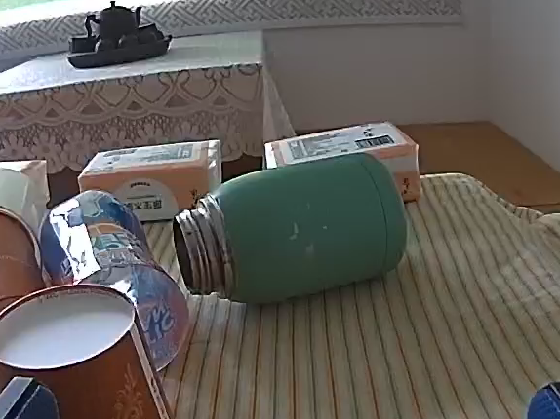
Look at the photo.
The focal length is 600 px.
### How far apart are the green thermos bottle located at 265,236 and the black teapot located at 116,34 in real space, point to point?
approx 114.7 cm

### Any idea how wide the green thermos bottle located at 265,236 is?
Maybe 7.2 cm.

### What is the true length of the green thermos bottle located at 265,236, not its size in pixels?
It measures roughly 12.9 cm.

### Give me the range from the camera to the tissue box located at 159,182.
Close to 45.9 cm.

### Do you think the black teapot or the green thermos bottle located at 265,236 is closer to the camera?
Going with the green thermos bottle.

